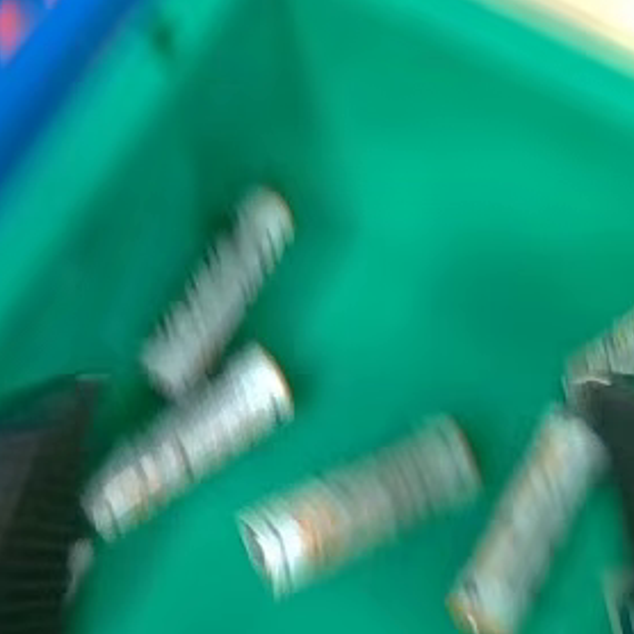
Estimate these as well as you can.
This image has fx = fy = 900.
Question: Measured side to side, is the batteries larger than 1.6 in? Return a boolean.
Answer: false

Question: What size is the batteries along its longest edge in inches? Digits only.
Answer: 2.0

